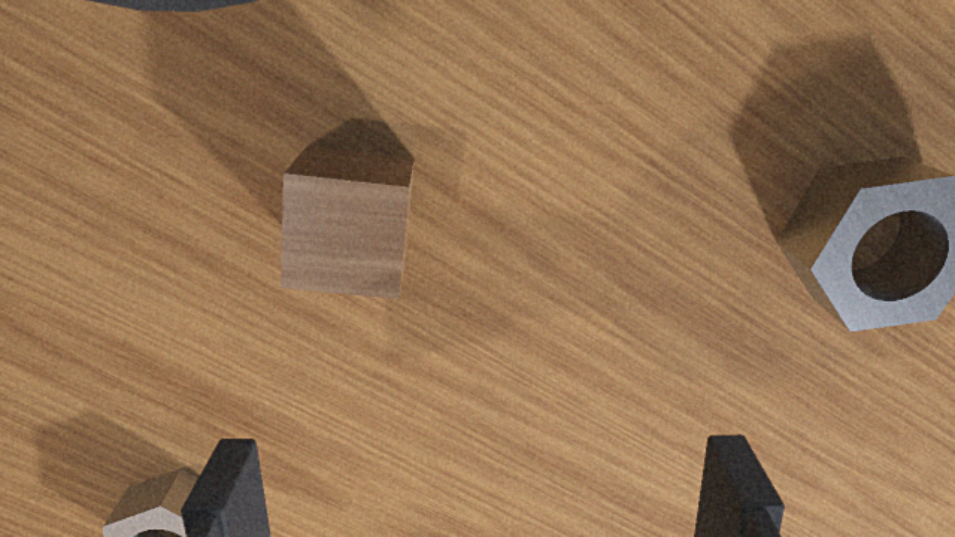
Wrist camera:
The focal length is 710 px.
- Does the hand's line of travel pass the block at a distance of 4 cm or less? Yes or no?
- no
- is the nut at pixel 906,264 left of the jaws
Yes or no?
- no
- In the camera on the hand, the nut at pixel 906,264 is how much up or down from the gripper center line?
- up by 2.6 cm
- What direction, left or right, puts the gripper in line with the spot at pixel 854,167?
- right
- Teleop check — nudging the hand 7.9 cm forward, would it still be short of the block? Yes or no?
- no
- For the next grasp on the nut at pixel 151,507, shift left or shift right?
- left
